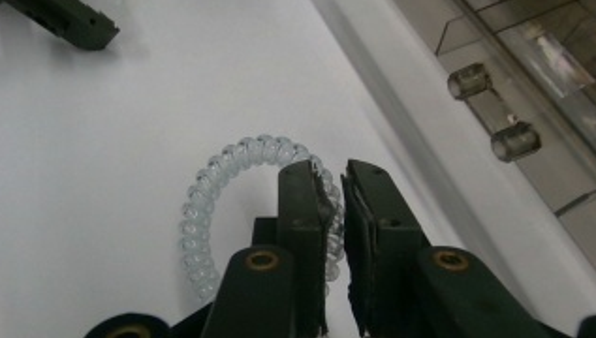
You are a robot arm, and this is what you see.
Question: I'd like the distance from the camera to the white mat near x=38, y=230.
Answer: 15.9 centimetres

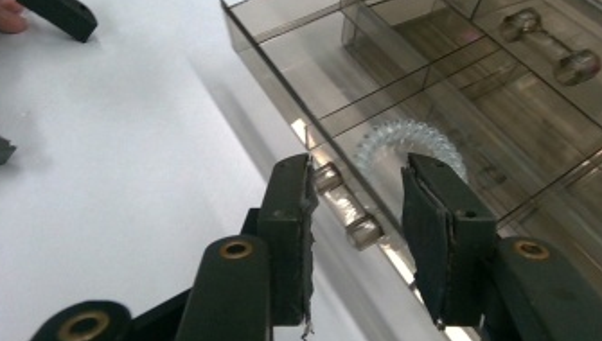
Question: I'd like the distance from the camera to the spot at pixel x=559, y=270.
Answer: 6.3 centimetres

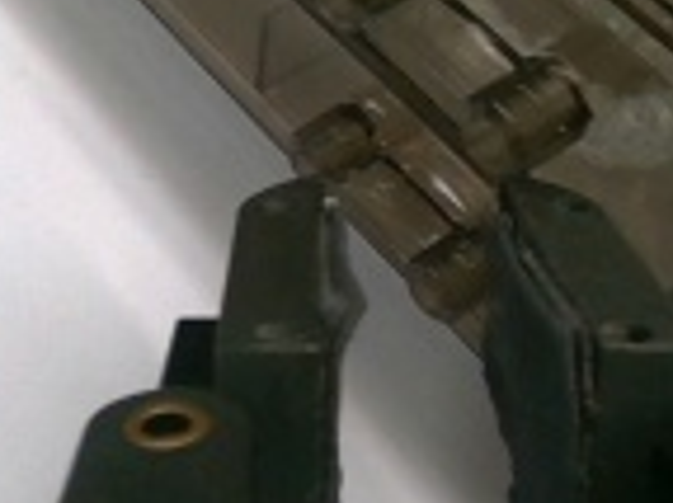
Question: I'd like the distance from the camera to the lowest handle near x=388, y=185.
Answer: 14.3 centimetres

